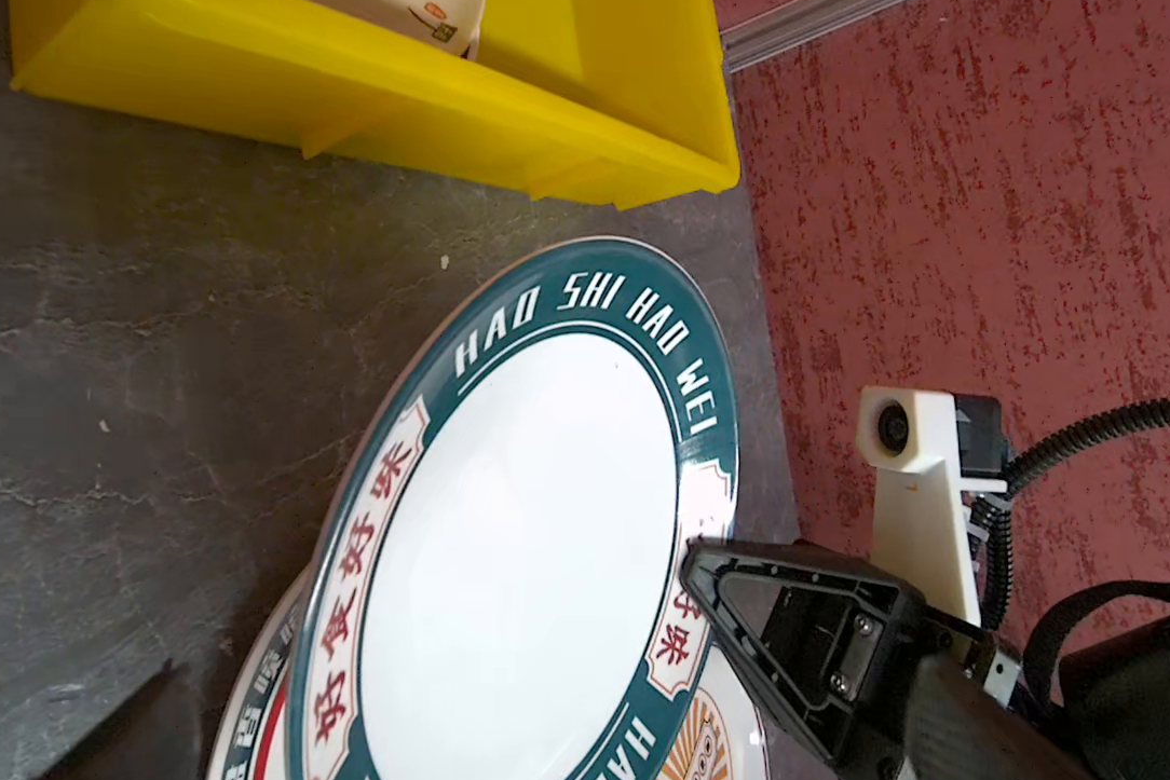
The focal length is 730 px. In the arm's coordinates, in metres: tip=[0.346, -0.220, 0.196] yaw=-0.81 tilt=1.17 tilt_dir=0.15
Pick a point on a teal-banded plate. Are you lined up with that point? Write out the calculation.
Teal-banded plate: at (500, 656)
Where the gripper would land, going straight down: (6, 654)
Offset right in the image ≈ 0.088 m
Offset up in the image ≈ -0.002 m
Image right, in the arm's axes = (cos(yaw), sin(yaw)) = (cos(-0.81), sin(-0.81)) = (0.689, -0.724)
Image up, in the arm's axes = (-sin(yaw), cos(yaw)) = (0.724, 0.689)
Move = offset right × image right + offset up × image up = 0.088 × (0.689, -0.724) + (-0.002) × (0.724, 0.689) = (0.059, -0.065) m
Goal = tip + move = (0.346, -0.220) + (0.059, -0.065) = (0.405, -0.285) m
Length of the move = √(0.059² + (-0.065)²) = 0.088 m
Lined up (within 0.02 m)? 0.088 ≥ 0.02, so no
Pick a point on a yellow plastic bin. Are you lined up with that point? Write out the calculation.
Yellow plastic bin: at (572, 112)
Where the gripper would land, going straight down: (6, 654)
Offset right in the image ≈ 0.119 m
Offset up in the image ≈ 0.184 m
Image right, in the arm's axes = (cos(yaw), sin(yaw)) = (cos(-0.81), sin(-0.81)) = (0.689, -0.724)
Image up, in the arm's axes = (-sin(yaw), cos(yaw)) = (0.724, 0.689)
Move = offset right × image right + offset up × image up = 0.119 × (0.689, -0.724) + 0.184 × (0.724, 0.689) = (0.215, 0.041) m
Goal = tip + move = (0.346, -0.220) + (0.215, 0.041) = (0.561, -0.179) m
Length of the move = √(0.215² + 0.041²) = 0.219 m
Lined up (within 0.02 m)? 0.219 ≥ 0.02, so no
